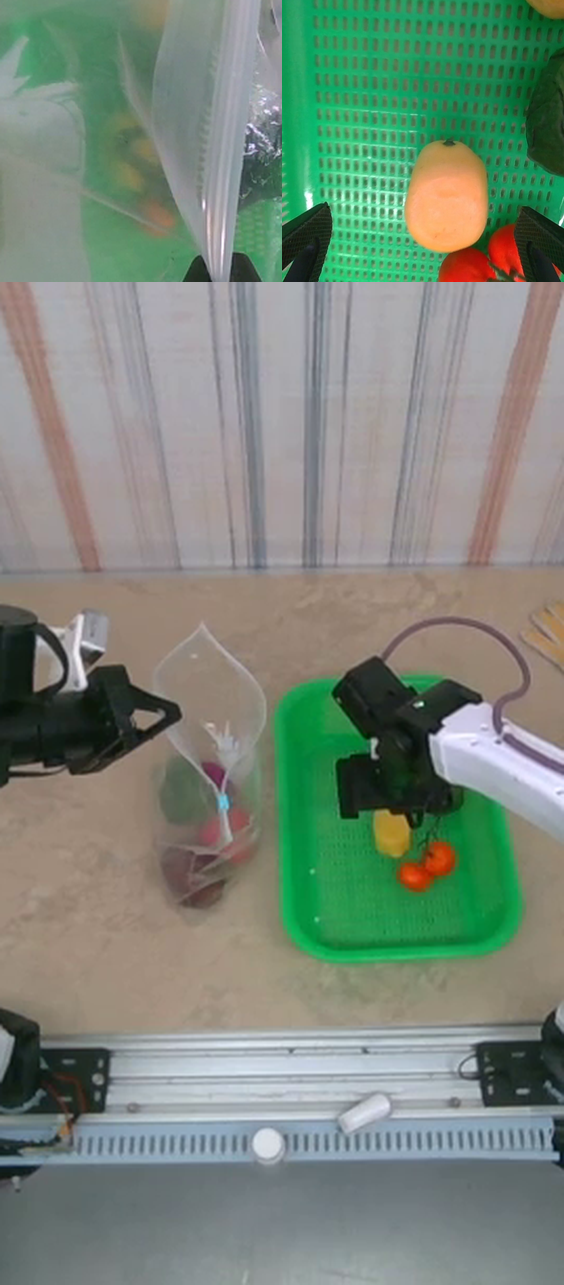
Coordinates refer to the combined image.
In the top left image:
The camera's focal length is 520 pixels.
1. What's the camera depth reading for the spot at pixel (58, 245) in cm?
37.9cm
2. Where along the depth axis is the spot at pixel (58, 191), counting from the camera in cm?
37.8cm
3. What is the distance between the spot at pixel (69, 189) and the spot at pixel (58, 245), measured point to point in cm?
4.0cm
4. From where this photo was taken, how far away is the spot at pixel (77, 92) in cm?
36.9cm
